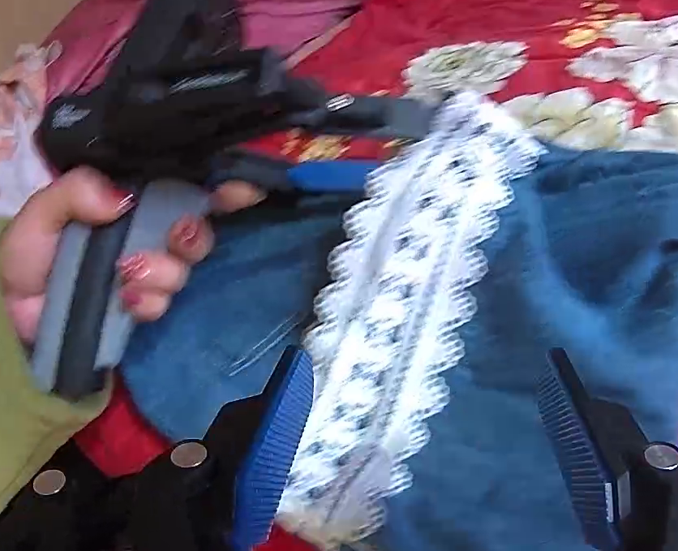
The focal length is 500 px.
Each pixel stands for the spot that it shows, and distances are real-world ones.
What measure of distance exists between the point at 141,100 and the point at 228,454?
149mm

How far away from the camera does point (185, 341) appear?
27.8cm

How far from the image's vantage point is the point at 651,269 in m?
0.17

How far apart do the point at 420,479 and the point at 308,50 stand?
69.3cm

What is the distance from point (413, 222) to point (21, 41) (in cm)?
233.4

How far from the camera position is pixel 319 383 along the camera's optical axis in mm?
212

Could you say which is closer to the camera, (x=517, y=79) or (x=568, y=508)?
(x=568, y=508)

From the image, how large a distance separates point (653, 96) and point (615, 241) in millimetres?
159

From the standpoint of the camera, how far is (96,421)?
304 millimetres

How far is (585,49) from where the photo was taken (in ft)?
1.08

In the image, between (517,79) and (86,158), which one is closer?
(86,158)

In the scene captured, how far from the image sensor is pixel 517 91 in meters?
0.33

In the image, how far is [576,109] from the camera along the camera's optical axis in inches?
11.40

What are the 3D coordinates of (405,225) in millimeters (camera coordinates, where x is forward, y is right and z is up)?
(220, 29, 22)

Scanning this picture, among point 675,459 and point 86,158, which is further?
point 86,158

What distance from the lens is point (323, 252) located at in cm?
27.3

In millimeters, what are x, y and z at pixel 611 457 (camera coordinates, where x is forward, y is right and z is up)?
(72, 45, -33)

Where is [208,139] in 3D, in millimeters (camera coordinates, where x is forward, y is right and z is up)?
(205, -58, 57)

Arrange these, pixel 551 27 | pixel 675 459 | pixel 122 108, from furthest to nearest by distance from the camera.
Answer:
pixel 551 27 → pixel 122 108 → pixel 675 459

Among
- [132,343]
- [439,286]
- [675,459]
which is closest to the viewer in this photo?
[675,459]

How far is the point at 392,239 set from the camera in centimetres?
22.1

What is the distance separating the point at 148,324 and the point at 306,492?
156mm

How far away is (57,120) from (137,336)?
0.455 ft
